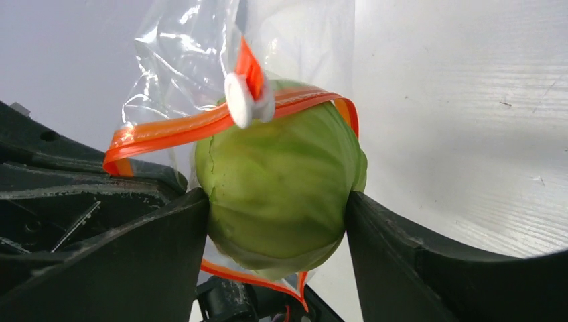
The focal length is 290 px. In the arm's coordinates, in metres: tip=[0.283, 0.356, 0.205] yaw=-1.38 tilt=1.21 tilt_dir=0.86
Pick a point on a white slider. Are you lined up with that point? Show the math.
White slider: at (244, 99)
Spot straight below the gripper: (467, 176)
Gap right in the picture ≈ 0.041 m, ignoring height (the point only appears left of the landing spot because of the viewpoint)
Gap up in the picture ≈ 0.040 m
Picture right, in the arm's axes = (cos(yaw), sin(yaw)) = (cos(-1.38), sin(-1.38)) = (0.190, -0.982)
Picture up, in the arm's axes = (-sin(yaw), cos(yaw)) = (0.982, 0.190)
Move = gap right × picture right + gap up × picture up = 0.041 × (0.190, -0.982) + 0.040 × (0.982, 0.190) = (0.047, -0.033) m
Target = tip + move = (0.283, 0.356) + (0.047, -0.033) = (0.330, 0.323) m
Length of the move = √(0.047² + (-0.033)²) = 0.057 m
Lined up (within 0.02 m)? 0.057 ≥ 0.02, so no
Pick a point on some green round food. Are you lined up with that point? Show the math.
Green round food: at (281, 181)
Spot straight below the gripper: (467, 176)
Gap right in the picture ≈ 0.033 m, ignoring height (the point only appears left of the landing spot because of the viewpoint)
Gap up in the picture ≈ 0.012 m
Picture right, in the arm's axes = (cos(yaw), sin(yaw)) = (cos(-1.38), sin(-1.38)) = (0.190, -0.982)
Picture up, in the arm's axes = (-sin(yaw), cos(yaw)) = (0.982, 0.190)
Move = gap right × picture right + gap up × picture up = 0.033 × (0.190, -0.982) + 0.012 × (0.982, 0.190) = (0.018, -0.030) m
Target = tip + move = (0.283, 0.356) + (0.018, -0.030) = (0.301, 0.326) m
Length of the move = √(0.018² + (-0.030)²) = 0.035 m
Lined up (within 0.02 m)? 0.035 ≥ 0.02, so no
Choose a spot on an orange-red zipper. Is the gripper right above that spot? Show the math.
Orange-red zipper: at (174, 127)
Spot straight below the gripper: (467, 176)
Gap right in the picture ≈ 0.005 m, ignoring height (the point only appears left of the landing spot because of the viewpoint)
Gap up in the picture ≈ 0.033 m
Picture right, in the arm's axes = (cos(yaw), sin(yaw)) = (cos(-1.38), sin(-1.38)) = (0.190, -0.982)
Picture up, in the arm's axes = (-sin(yaw), cos(yaw)) = (0.982, 0.190)
Move = gap right × picture right + gap up × picture up = 0.005 × (0.190, -0.982) + 0.033 × (0.982, 0.190) = (0.033, 0.001) m
Target = tip + move = (0.283, 0.356) + (0.033, 0.001) = (0.316, 0.357) m
Length of the move = √(0.033² + 0.001²) = 0.033 m
Lined up (within 0.02 m)? 0.033 ≥ 0.02, so no
